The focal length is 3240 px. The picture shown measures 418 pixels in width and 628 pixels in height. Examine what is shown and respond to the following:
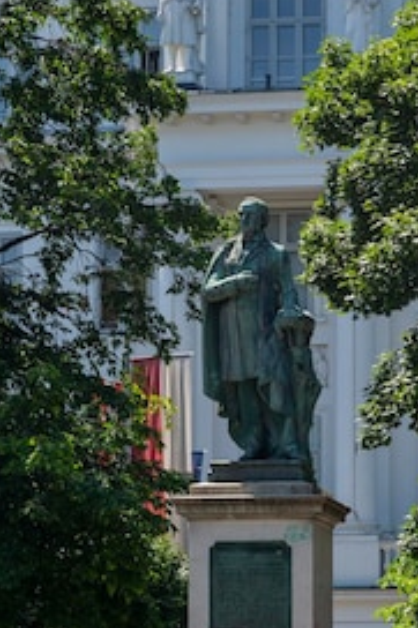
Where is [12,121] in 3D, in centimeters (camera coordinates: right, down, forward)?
(-230, -226, 3803)

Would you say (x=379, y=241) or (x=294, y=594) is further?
(x=379, y=241)

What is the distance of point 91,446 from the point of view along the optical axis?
3446 cm

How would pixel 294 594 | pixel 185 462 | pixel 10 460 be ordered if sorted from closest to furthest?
1. pixel 294 594
2. pixel 10 460
3. pixel 185 462

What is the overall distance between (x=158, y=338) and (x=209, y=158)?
73.8 feet

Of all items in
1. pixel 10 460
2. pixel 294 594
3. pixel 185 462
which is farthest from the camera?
pixel 185 462

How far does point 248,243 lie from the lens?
28.6 metres

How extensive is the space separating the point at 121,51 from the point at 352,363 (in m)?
21.4

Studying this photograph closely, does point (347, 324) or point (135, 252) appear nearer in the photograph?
point (135, 252)

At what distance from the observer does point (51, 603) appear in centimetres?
3532

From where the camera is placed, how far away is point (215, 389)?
28.2 metres

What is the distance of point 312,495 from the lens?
27199mm

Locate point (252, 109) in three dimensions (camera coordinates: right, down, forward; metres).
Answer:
(0.83, -3.84, 60.85)

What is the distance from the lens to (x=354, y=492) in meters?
59.9

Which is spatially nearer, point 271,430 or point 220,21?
point 271,430

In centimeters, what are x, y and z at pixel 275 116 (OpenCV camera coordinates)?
(126, -372, 6087)

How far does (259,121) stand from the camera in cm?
6113

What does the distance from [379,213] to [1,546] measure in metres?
5.52

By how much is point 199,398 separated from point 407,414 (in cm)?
2553

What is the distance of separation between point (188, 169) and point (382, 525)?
7.72m

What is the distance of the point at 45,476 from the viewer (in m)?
34.3

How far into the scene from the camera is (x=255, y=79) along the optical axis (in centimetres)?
6172

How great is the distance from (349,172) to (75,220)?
384cm
